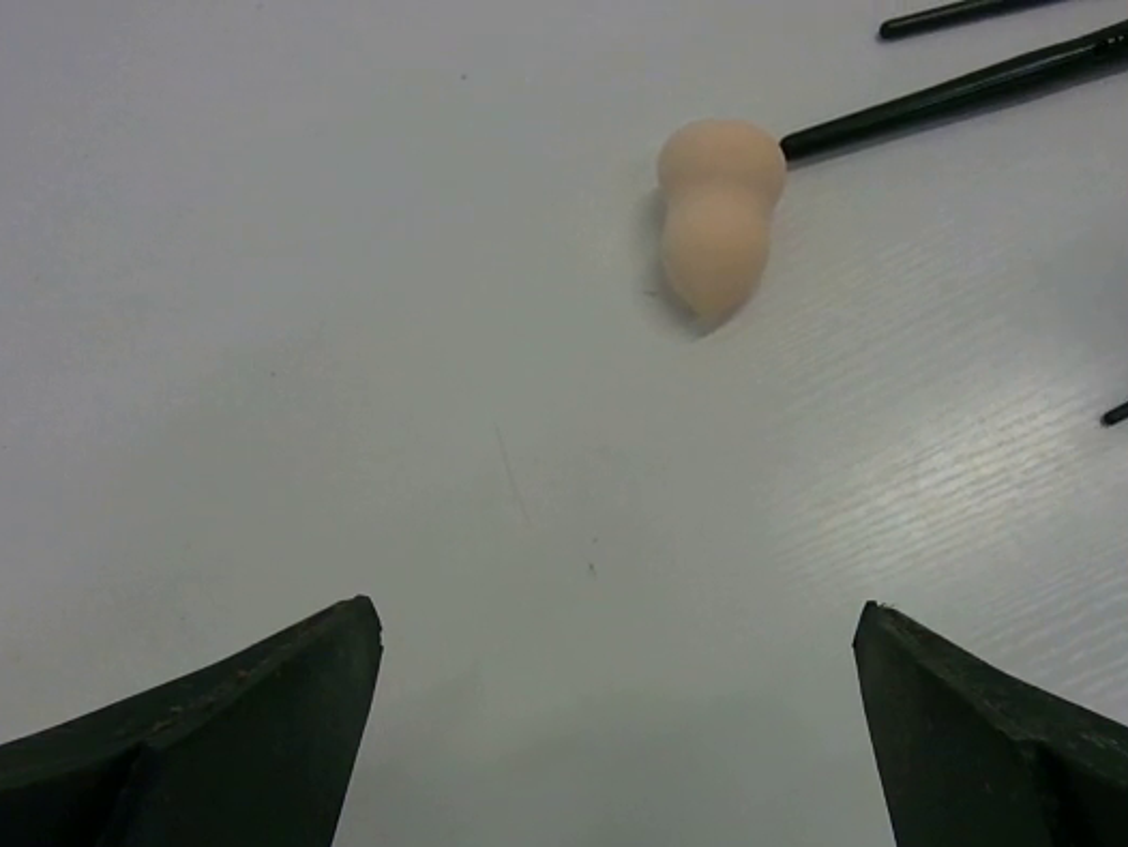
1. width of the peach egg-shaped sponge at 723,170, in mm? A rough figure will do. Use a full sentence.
Width-wise, the peach egg-shaped sponge at 723,170 comes in at 32 millimetres.
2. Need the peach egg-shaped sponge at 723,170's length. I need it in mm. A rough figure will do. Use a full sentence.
The estimate for the length of the peach egg-shaped sponge at 723,170 is 58 millimetres.
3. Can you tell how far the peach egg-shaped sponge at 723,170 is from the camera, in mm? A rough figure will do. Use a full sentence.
By my estimate, the peach egg-shaped sponge at 723,170 is 248 millimetres from the camera.
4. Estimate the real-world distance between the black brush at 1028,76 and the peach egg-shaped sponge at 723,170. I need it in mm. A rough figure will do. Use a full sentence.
A straight line from the black brush at 1028,76 to the peach egg-shaped sponge at 723,170 would be 109 millimetres long.
